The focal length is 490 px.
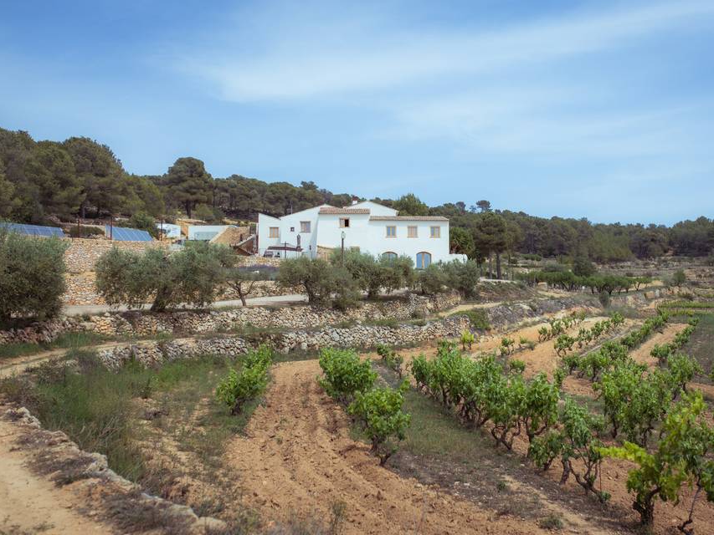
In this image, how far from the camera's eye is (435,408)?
1418 centimetres

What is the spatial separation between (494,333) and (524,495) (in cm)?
2428

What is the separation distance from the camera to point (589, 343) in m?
28.4

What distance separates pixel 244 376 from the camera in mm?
12319

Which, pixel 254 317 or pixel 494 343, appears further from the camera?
pixel 494 343

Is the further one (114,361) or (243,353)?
(243,353)

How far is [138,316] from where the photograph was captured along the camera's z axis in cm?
2018

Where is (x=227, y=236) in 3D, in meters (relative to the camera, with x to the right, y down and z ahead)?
(-13.96, -3.38, 53.66)

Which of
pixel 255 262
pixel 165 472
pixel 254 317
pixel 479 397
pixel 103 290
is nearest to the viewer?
pixel 165 472

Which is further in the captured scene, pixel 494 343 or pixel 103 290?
pixel 494 343

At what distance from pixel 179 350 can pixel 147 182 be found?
4961cm

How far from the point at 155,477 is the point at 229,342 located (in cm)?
1308

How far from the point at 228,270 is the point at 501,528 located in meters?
18.6

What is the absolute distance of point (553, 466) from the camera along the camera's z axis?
9.89 meters

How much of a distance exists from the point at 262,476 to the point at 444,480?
10.3ft

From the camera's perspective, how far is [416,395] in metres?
15.6

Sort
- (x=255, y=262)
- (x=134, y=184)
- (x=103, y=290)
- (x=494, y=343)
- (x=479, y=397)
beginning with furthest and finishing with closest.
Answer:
(x=134, y=184)
(x=255, y=262)
(x=494, y=343)
(x=103, y=290)
(x=479, y=397)

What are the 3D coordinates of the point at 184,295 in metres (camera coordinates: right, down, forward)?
(-7.44, 1.22, 21.56)

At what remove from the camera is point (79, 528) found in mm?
5317

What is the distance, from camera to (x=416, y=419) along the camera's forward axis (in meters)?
12.7

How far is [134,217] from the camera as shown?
49905 millimetres

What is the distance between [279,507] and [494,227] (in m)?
51.2

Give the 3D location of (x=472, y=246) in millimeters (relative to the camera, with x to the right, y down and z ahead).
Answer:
(13128, -2407, 55400)
